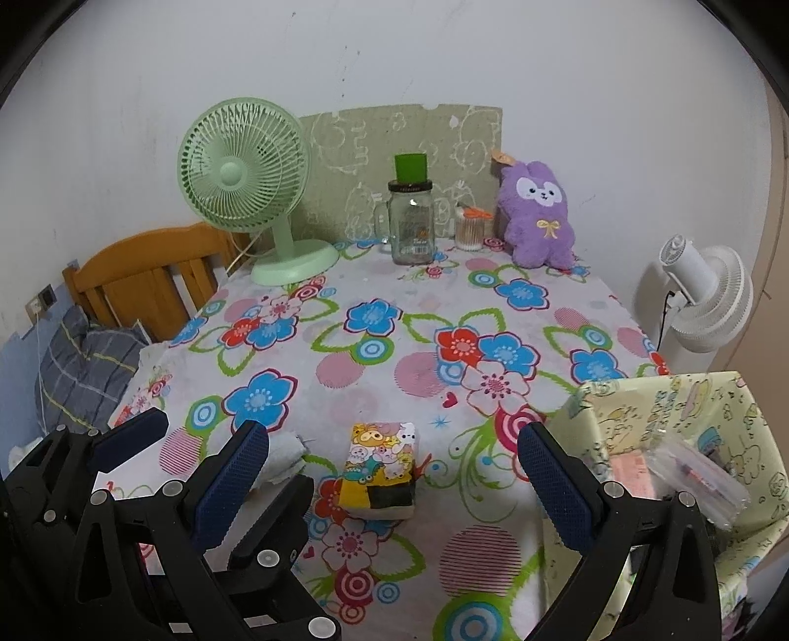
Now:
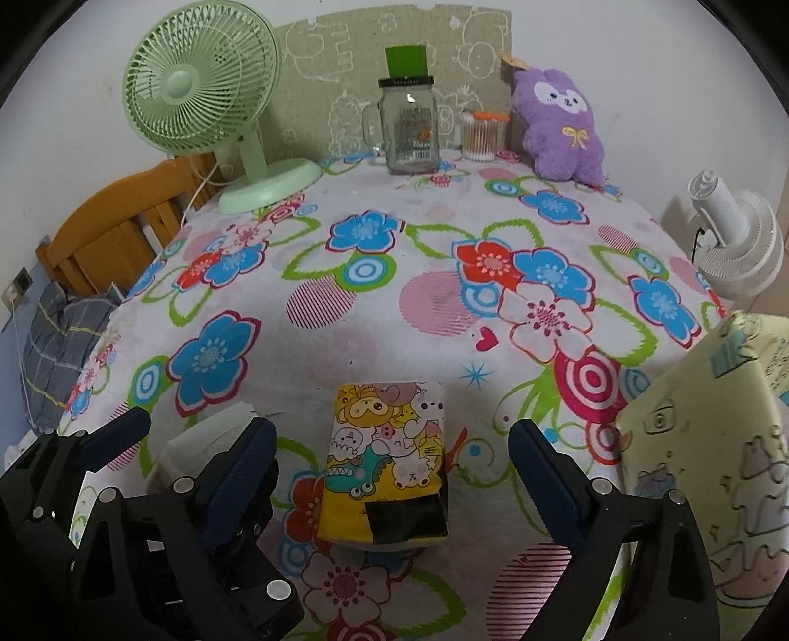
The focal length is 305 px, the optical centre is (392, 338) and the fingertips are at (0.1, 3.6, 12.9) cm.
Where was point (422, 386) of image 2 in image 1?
[403, 425]
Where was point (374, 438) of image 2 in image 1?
[373, 452]
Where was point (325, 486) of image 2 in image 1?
[344, 479]
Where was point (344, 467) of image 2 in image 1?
[356, 467]
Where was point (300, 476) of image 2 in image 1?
[325, 479]
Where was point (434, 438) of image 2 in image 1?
[408, 453]
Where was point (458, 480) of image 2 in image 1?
[424, 483]
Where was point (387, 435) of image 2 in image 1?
[382, 451]
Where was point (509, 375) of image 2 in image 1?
[462, 423]
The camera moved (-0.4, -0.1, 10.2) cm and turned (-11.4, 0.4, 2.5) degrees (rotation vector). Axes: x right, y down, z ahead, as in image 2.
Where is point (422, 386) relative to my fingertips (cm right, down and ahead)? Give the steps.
In image 1: (403, 425)
Lens distortion: too large to triangulate
Depth ≈ 13.7 cm
Right of the camera = (x - centre x) * depth / focal length = (422 - 392) * 13.7 / 305 = 1.3 cm
Down from the camera = (y - centre y) * depth / focal length = (386 - 338) * 13.7 / 305 = 2.2 cm
Offset = (right, down, depth) - fingertips = (1.3, 2.2, 13.7) - (0.1, 3.6, 12.9) = (1.2, -1.4, 0.8) cm
Would the fingertips close on that exact spot? maybe
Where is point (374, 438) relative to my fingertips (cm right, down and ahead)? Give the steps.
In image 1: (373, 452)
Lens distortion: too large to triangulate
Depth ≈ 12.4 cm
Right of the camera ≈ -0.8 cm
Down from the camera ≈ 4.2 cm
Offset = (right, down, depth) - fingertips = (-0.8, 4.2, 12.4) - (0.1, 3.6, 12.9) = (-0.9, 0.6, -0.5) cm
Would the fingertips close on that exact spot? yes
